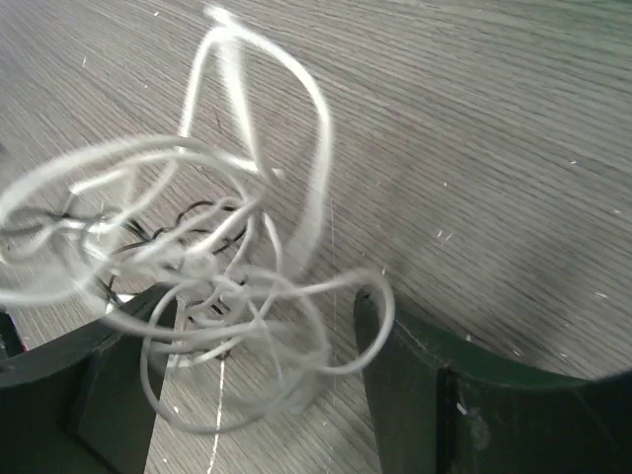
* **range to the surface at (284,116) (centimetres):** 18.5
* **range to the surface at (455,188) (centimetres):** 14.7
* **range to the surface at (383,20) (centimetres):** 17.1
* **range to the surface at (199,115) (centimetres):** 21.0
